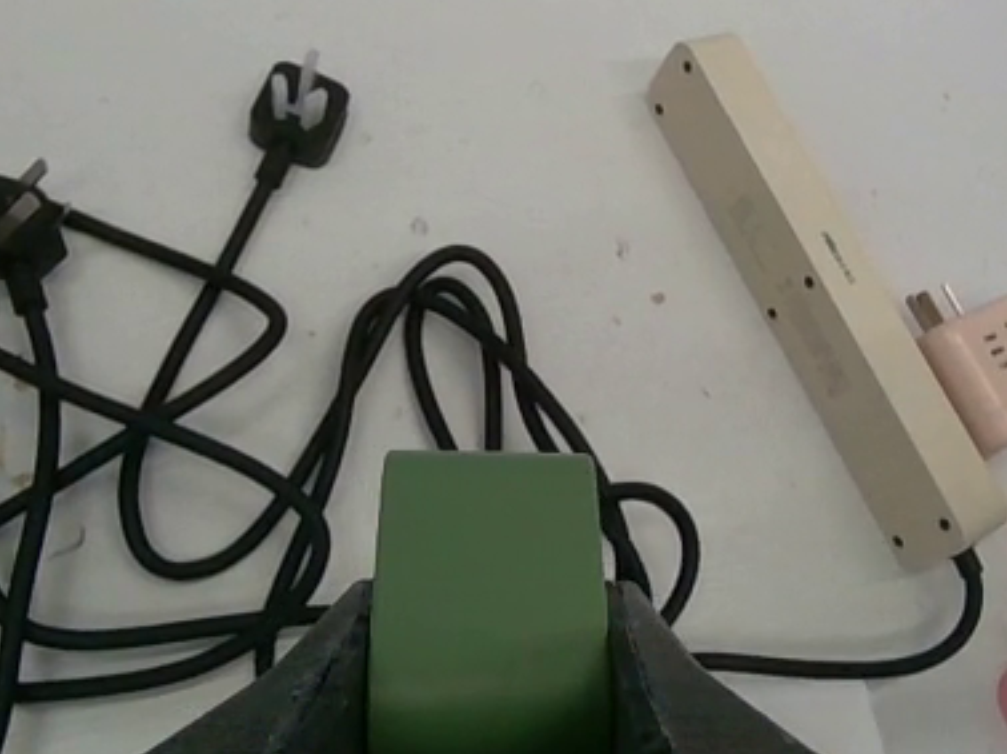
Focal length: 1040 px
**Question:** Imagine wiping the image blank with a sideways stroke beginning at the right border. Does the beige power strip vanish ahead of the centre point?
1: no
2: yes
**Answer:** 2

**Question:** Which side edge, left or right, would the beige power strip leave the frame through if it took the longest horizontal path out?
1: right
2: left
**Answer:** 2

